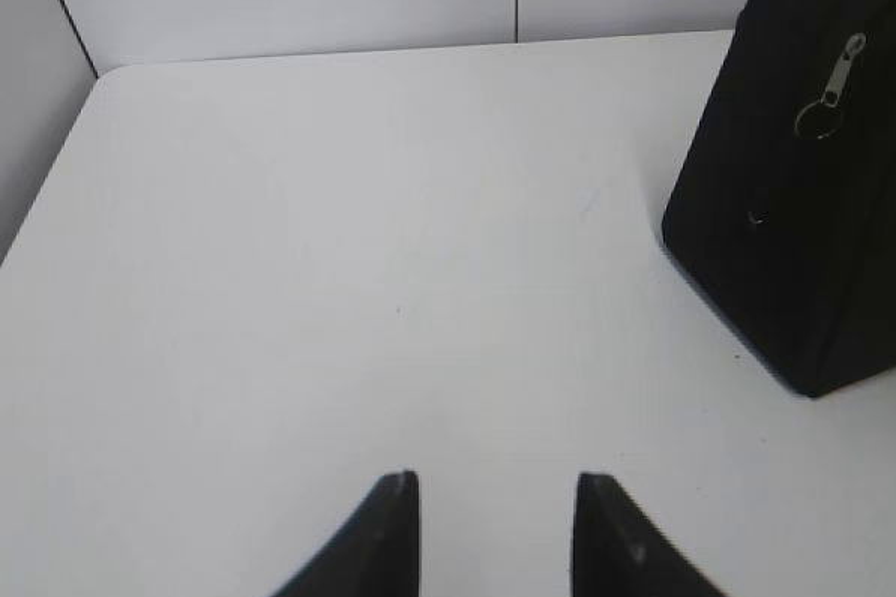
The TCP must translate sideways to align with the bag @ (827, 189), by 16.4cm right.
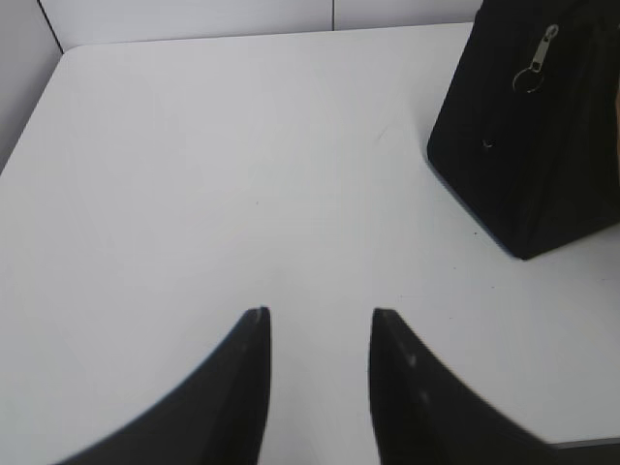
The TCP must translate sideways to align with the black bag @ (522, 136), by 16.0cm right.
